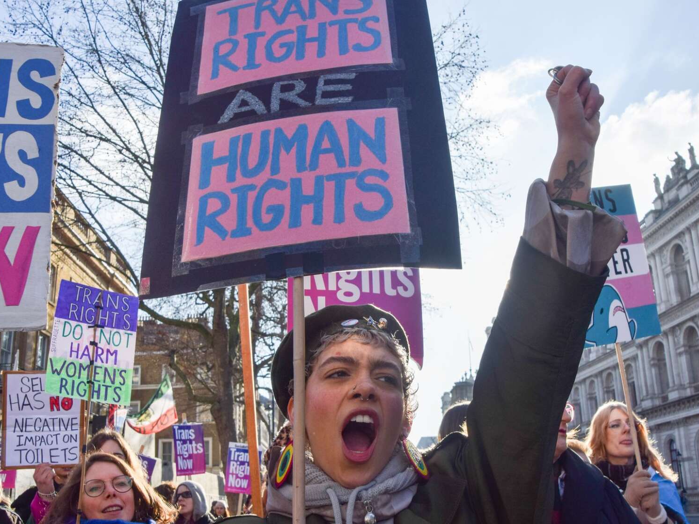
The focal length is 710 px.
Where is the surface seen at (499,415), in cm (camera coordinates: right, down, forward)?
(32, 32, 149)

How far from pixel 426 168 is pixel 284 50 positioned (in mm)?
792

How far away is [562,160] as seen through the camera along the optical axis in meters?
1.59

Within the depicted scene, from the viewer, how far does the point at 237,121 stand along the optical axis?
256 centimetres

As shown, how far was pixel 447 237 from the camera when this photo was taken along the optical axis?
2.19 meters

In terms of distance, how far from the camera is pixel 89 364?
5.81 m

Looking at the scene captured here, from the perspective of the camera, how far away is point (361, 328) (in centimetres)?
194

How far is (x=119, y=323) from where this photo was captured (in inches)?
243

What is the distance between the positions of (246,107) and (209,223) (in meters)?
0.49

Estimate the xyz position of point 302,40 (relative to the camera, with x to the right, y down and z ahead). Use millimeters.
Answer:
(-179, -840, 2684)

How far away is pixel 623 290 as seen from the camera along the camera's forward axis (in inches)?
222

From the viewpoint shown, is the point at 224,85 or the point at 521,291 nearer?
the point at 521,291

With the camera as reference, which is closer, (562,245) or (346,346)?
(562,245)

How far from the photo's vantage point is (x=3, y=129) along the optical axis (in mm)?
2988

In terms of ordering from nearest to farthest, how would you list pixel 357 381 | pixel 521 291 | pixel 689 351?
pixel 521 291
pixel 357 381
pixel 689 351

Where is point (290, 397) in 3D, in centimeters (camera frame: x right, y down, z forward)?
(-18, 41, 215)

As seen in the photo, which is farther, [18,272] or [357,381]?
[18,272]

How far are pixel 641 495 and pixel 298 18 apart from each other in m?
2.97

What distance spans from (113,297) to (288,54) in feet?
13.3

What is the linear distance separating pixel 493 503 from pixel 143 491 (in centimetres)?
283

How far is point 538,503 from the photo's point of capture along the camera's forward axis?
1.47 m

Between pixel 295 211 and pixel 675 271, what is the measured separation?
51.3m

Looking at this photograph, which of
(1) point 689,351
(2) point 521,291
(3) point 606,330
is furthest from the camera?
(1) point 689,351
